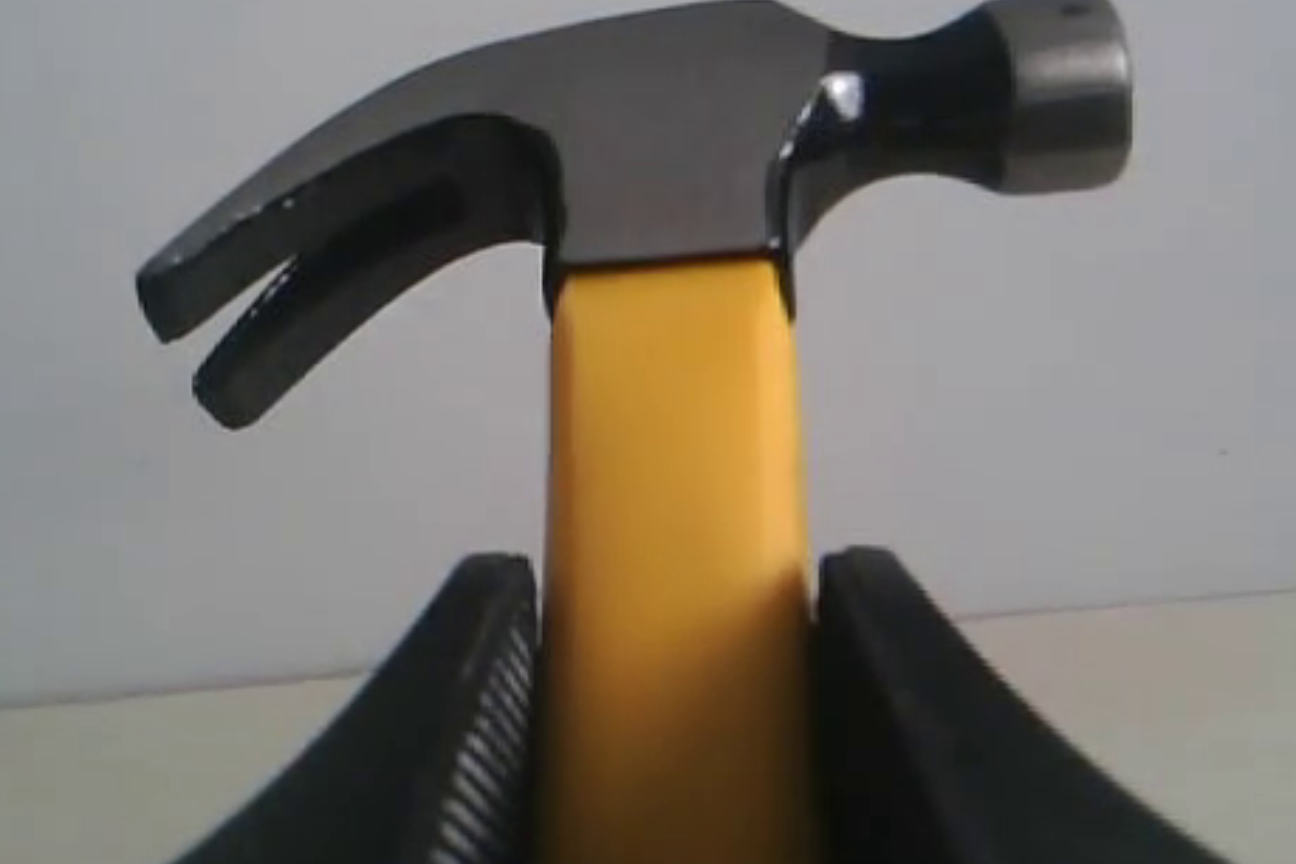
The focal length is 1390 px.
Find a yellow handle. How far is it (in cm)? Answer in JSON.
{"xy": [676, 848], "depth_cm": 9.0}
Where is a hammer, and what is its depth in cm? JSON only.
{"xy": [670, 148], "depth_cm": 12.0}
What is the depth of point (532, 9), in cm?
37.1
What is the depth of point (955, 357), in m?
0.450
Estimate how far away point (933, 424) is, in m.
0.468
